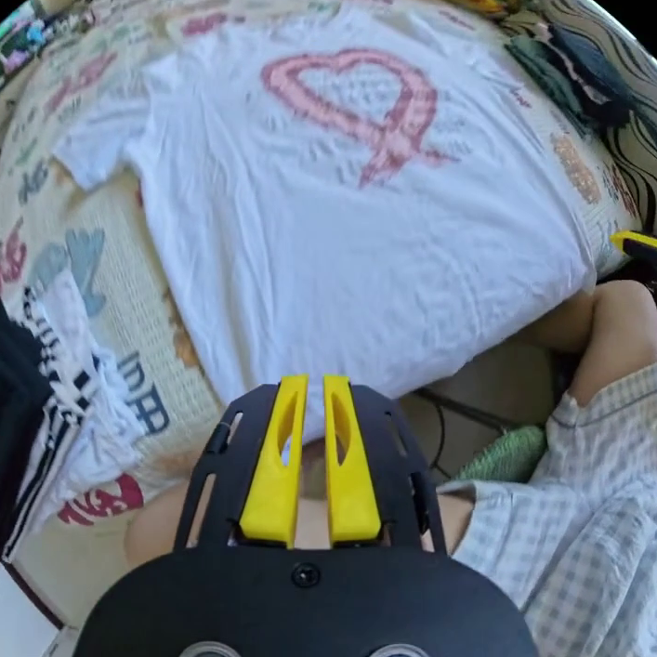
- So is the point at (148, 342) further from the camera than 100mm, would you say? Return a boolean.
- True
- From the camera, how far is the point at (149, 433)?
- It's roughly 223mm from the lens.
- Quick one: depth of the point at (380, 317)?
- Its depth is about 264mm.
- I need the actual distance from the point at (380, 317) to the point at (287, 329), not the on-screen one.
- Around 94mm.
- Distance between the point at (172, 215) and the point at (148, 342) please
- Straight line: 143mm.
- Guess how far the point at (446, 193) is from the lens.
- The depth is 286mm.
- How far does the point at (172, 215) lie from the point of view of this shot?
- I'd estimate 248mm.
